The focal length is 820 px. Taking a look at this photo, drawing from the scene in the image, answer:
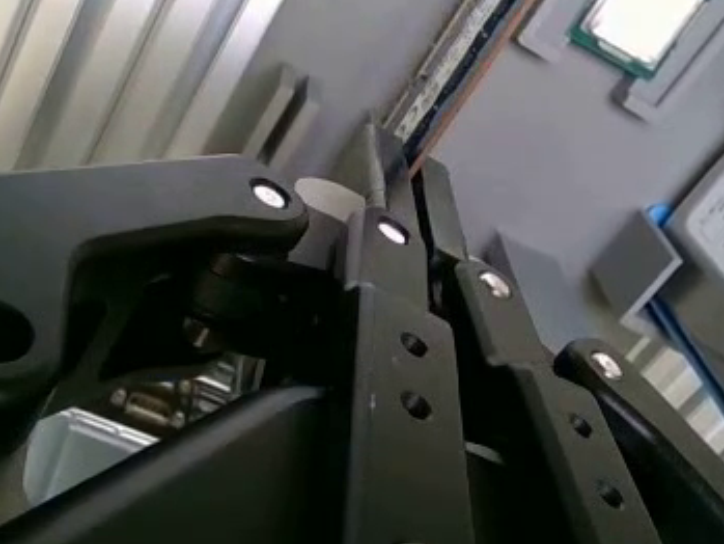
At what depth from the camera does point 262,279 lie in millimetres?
104

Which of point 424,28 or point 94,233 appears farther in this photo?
point 424,28

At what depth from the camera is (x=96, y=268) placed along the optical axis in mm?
84

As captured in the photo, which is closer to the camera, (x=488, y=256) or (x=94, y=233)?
(x=94, y=233)

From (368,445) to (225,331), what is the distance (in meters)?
0.036

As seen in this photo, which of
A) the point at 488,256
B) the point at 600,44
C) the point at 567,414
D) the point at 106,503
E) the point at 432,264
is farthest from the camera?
the point at 488,256

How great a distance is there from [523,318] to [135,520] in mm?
69

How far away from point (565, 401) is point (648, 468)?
0.018 metres

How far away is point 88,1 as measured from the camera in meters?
0.273

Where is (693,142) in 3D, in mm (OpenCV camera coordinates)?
(125, -49, 307)

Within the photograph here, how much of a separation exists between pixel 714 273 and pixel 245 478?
0.829ft

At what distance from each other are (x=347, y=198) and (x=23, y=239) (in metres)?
0.063

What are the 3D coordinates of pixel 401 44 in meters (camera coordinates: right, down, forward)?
(0.014, -0.079, 0.281)

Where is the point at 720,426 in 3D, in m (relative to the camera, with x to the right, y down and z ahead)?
(0.172, 0.074, 0.400)

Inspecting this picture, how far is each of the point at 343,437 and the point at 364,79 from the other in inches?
8.89

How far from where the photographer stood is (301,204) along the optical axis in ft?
0.369

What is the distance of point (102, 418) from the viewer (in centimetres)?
30.8

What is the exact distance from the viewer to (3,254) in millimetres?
74

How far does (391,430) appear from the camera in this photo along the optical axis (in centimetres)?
7.8

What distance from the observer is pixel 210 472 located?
73 mm

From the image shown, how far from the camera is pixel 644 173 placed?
1.028ft

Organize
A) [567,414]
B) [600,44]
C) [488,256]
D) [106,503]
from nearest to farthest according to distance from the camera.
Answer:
1. [106,503]
2. [567,414]
3. [600,44]
4. [488,256]

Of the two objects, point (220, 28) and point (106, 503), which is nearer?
point (106, 503)
